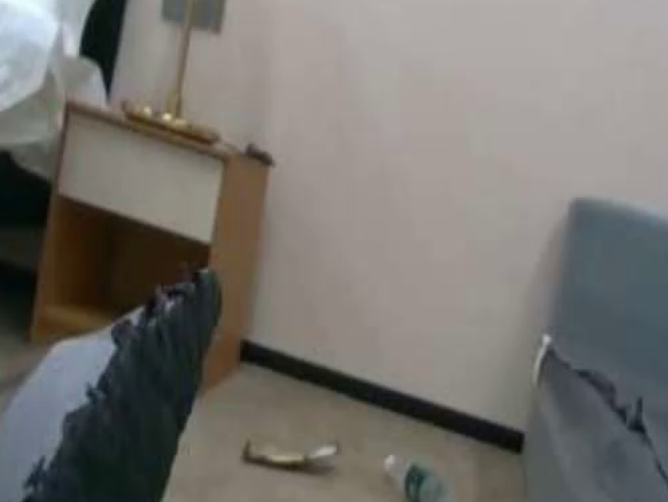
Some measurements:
Find out if the spot at (385, 411) is farther than 1 meter from the camera
Yes or no? Answer: Yes
Tell me how far into the scene the spot at (542, 67) sits, measured from the camera. [m] No need to be exact. Just the number. Answer: 1.8
Does the spot at (364, 435) fall at a range of less than 0.7 meters from the camera? Yes or no? Answer: No
Depth estimate for the spot at (303, 188), please. [m] No need to be exact. Just the number. Answer: 2.0
camera to the spot at (450, 22) distance pls
[m] No need to be exact. Just the number. Answer: 1.9
Determine whether the spot at (427, 43) is positioned at a distance of less than 0.9 meters from the camera. Yes or no? Answer: No
